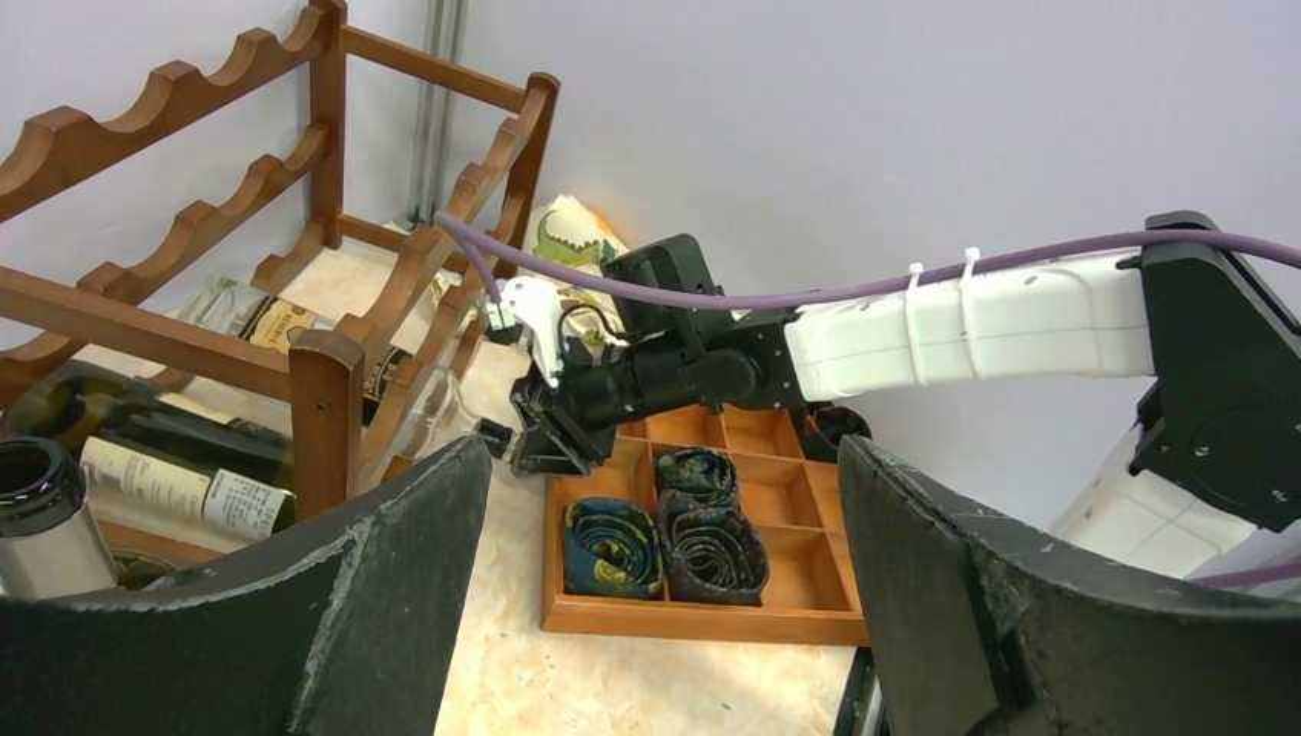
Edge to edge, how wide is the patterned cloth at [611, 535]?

around 0.079 meters

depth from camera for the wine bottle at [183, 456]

around 0.443 meters

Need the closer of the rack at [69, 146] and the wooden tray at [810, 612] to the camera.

the rack

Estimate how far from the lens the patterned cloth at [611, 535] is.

around 0.543 meters

